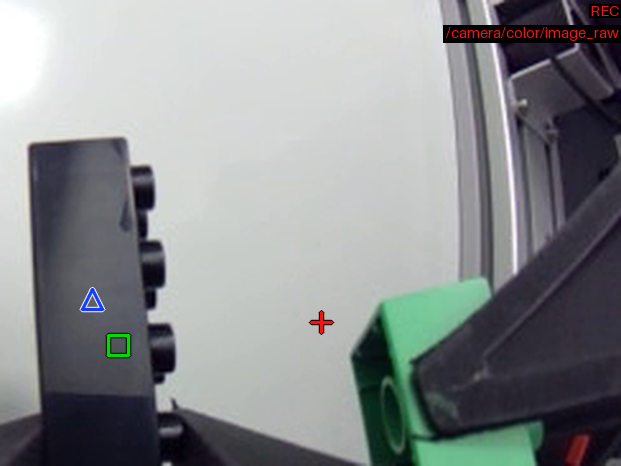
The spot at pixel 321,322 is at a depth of 253mm.
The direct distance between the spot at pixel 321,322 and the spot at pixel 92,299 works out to 158mm.
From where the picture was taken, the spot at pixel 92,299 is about 104mm away.
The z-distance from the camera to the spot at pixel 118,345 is 104mm.
